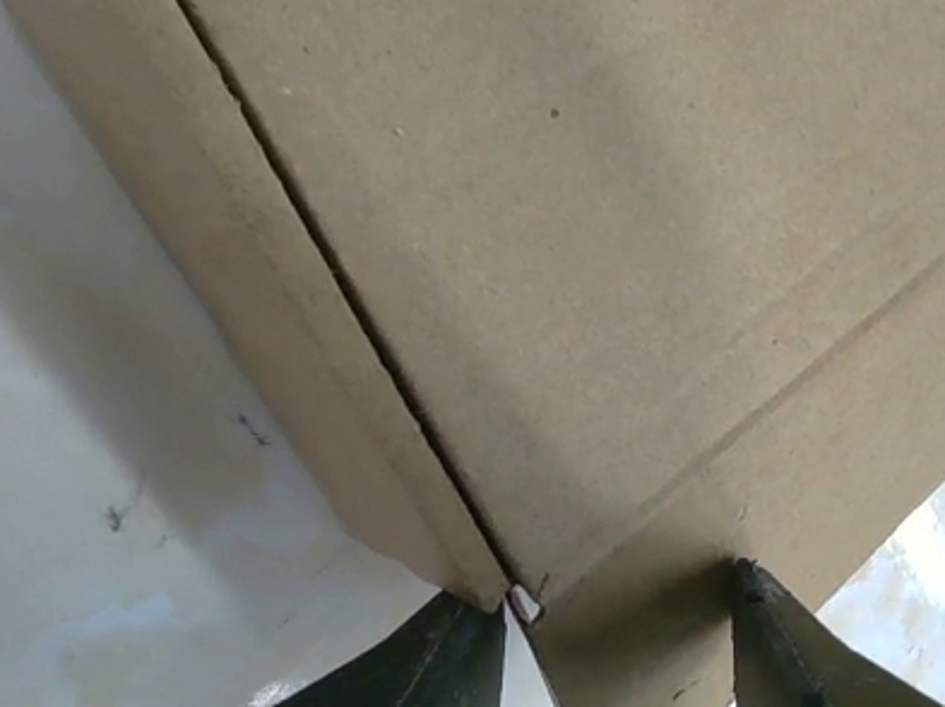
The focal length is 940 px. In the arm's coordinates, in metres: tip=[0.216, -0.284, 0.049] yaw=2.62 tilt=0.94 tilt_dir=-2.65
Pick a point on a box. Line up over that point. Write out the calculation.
Box: pixel (626, 229)
Spot straight below the gripper: (614, 591)
Offset right in the picture ≈ -0.014 m
Offset up in the picture ≈ 0.052 m
Picture right, in the arm's axes = (cos(yaw), sin(yaw)) = (cos(2.62), sin(2.62)) = (-0.867, 0.498)
Picture up, in the arm's axes = (-sin(yaw), cos(yaw)) = (-0.498, -0.867)
Move = offset right × picture right + offset up × picture up = -0.014 × (-0.867, 0.498) + 0.052 × (-0.498, -0.867) = (-0.014, -0.052) m
New position = tip + move = (0.216, -0.284) + (-0.014, -0.052) = (0.202, -0.336) m
Distance to move = √((-0.014)² + (-0.052)²) = 0.054 m
Already lined up (within 0.02 m)? 0.054 ≥ 0.02, so no
